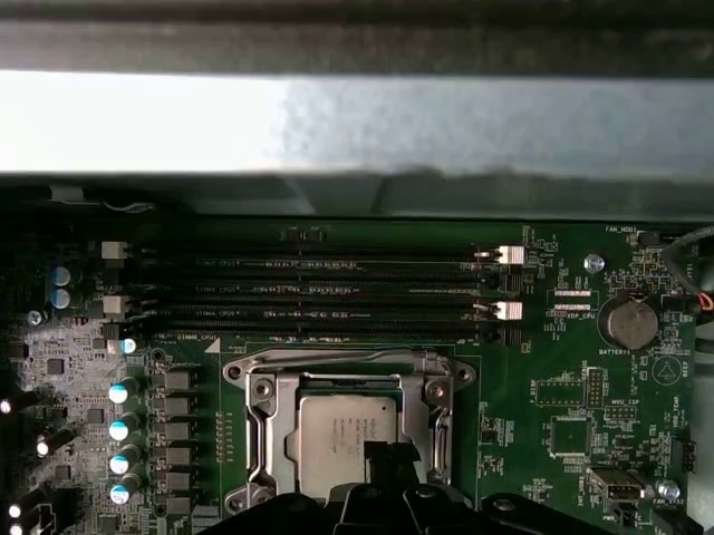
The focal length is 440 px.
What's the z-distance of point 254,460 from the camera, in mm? 178 millimeters or so.
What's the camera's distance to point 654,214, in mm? Close to 168 millimeters.
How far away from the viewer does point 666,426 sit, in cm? Approximately 18.2 centimeters.
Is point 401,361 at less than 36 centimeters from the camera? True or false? True.
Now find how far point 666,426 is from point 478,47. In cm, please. Around 21.1 centimeters, point to point.
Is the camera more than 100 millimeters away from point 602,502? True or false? True.
